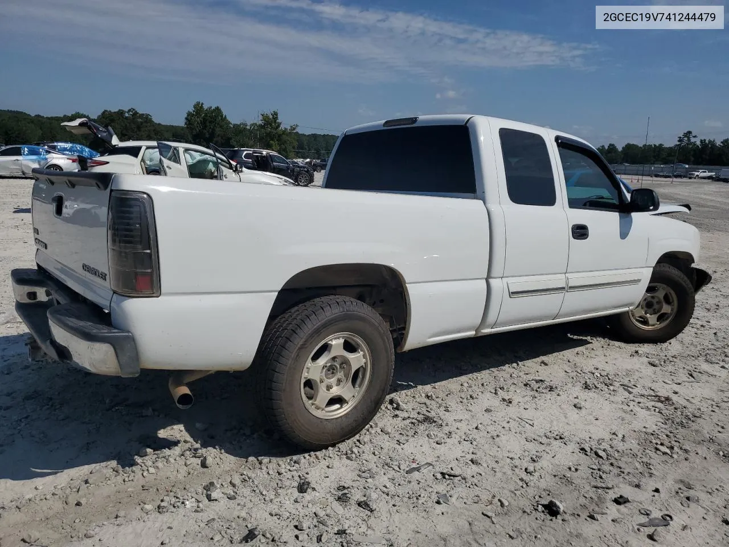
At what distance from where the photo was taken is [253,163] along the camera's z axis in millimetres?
24547

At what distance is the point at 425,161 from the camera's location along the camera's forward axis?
415 cm

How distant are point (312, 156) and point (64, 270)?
66.4m

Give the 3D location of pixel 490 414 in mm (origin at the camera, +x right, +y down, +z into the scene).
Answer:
(867, 974, 3732)

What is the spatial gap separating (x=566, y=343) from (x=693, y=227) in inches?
72.2

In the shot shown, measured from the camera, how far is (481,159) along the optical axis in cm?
379

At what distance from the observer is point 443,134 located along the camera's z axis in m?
4.02

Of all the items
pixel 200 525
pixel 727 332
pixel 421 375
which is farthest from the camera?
pixel 727 332

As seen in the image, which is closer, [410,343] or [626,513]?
[626,513]

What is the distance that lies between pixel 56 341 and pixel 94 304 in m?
0.26

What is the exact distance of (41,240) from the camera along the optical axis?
3598 millimetres

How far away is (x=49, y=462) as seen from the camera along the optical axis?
2.94m

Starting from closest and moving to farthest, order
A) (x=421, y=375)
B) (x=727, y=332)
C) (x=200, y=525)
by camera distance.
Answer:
(x=200, y=525) → (x=421, y=375) → (x=727, y=332)

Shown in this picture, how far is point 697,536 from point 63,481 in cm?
315

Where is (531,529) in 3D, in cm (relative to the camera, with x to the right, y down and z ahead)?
(79, 121, 256)

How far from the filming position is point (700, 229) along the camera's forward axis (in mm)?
15594

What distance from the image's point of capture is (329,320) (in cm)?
297

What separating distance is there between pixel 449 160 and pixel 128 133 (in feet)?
221

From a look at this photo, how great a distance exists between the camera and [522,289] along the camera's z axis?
153 inches

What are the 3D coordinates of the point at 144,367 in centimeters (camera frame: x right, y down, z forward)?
(-105, 45, 260)

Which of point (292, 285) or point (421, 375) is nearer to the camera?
point (292, 285)

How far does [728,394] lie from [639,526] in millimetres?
2235
